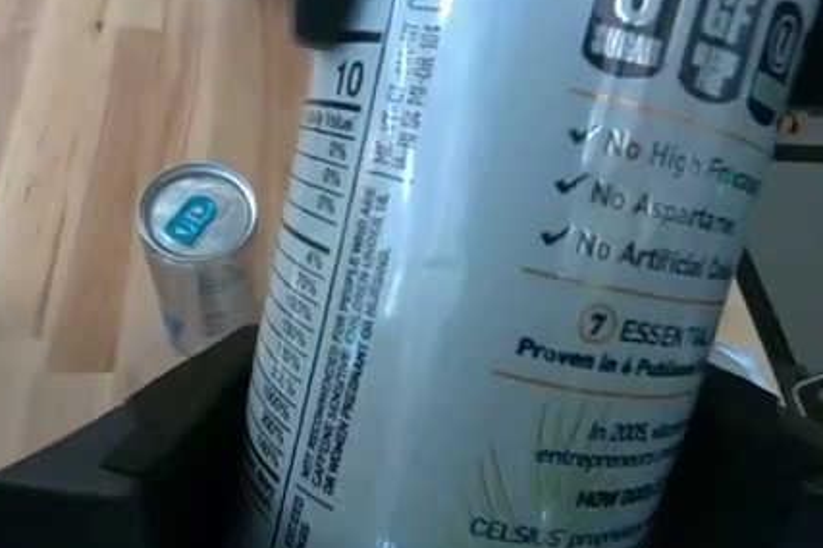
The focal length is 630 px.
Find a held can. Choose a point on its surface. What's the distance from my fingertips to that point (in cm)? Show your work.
Where the fingertips would meet: at (437, 355), depth ≈ 11.0 cm
Held can: at (532, 242), depth ≈ 6.0 cm
Forward = object depth - fingertip depth = 6.0 - 11.0 = -5.0 cm
Right of the fingertips ≈ 0.4 cm
Down from the fingertips ≈ -1.9 cm
Total distance = √(forward² + right² + down²) = √((-5.0)² + 0.4² + (-1.9)²) = 5.4 cm
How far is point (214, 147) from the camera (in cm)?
45.7
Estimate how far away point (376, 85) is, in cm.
6.3
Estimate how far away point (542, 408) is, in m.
0.061
